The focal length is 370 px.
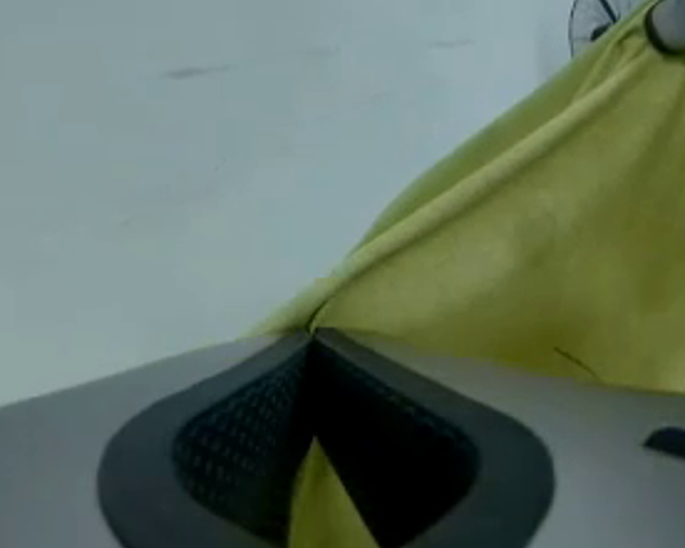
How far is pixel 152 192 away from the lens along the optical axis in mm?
420

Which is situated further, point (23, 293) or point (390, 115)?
point (390, 115)

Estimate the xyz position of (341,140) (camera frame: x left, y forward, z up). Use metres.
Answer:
(-0.001, 0.649, 0.240)

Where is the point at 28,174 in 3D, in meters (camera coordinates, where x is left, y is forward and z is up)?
(0.328, 0.306, 0.083)

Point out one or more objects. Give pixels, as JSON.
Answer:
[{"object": "cloth", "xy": [616, 231]}]

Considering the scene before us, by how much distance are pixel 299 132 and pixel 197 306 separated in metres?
0.312

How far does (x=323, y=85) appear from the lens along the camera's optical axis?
58.2 centimetres

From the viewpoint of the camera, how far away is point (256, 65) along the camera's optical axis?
0.473m

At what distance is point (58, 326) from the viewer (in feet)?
1.245

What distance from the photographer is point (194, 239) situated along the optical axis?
484 millimetres

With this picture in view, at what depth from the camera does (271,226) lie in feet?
1.907

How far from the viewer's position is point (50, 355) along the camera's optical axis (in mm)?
382

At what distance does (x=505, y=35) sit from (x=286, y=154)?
119.3cm

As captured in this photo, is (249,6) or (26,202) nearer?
(26,202)

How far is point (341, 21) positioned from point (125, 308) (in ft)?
1.933

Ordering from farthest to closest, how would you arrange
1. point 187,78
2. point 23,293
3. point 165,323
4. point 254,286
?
point 254,286 > point 165,323 > point 187,78 > point 23,293

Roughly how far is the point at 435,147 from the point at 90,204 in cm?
80.8

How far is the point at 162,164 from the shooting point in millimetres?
418
